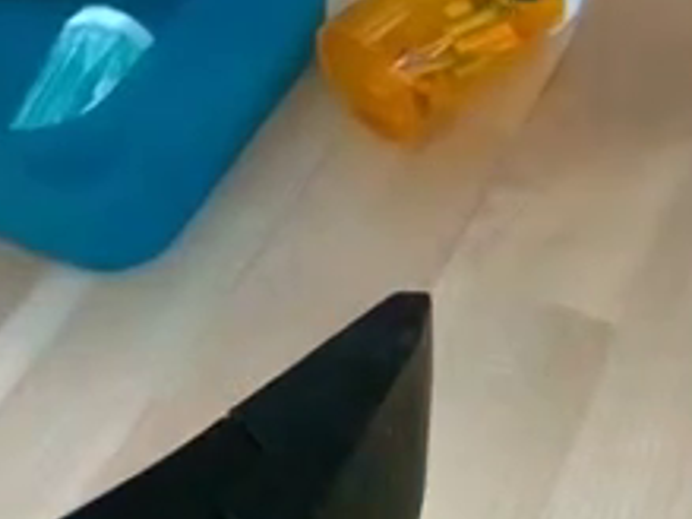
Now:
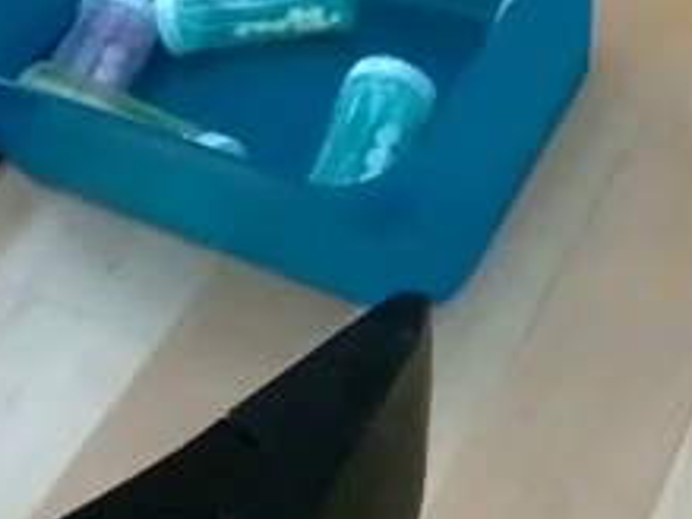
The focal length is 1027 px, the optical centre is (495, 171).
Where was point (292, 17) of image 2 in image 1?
out of view
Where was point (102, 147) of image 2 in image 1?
out of view
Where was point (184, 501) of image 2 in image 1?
on the gripper
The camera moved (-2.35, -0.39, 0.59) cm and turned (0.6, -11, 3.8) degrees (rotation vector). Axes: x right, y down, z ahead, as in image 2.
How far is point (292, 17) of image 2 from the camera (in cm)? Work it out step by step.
Match in image 1: out of view, so can't triangulate
Estimated depth: about 34.0 cm
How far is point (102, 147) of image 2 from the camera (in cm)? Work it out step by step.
Match in image 1: out of view, so can't triangulate
Estimated depth: about 26.7 cm
